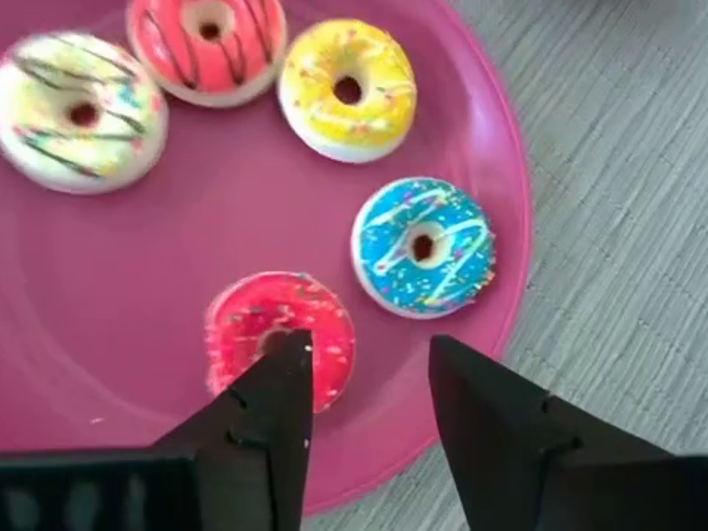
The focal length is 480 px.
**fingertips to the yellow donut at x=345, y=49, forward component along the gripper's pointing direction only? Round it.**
That'd be 10 centimetres.

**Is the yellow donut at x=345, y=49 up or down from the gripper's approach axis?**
It's up.

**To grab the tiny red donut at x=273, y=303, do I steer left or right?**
left

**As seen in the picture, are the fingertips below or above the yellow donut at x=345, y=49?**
In the picture, the fingertips are below the yellow donut at x=345, y=49.

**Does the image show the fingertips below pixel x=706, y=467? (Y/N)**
N.

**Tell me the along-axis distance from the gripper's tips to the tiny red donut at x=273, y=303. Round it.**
The tiny red donut at x=273, y=303 is 6 centimetres ahead.

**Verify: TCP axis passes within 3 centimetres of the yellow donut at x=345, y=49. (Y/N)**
N

